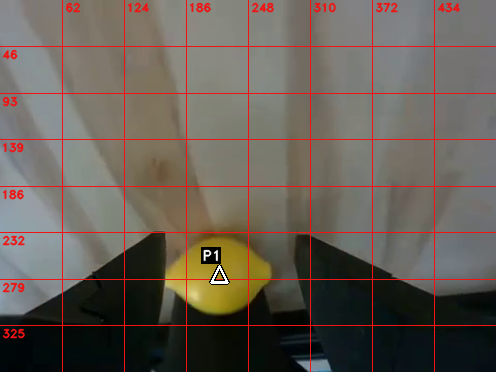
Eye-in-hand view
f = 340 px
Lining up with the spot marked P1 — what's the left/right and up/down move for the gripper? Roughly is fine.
0 millimeters to the left; 51 millimeters down

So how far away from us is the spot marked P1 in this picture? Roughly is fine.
roughly 183 millimeters

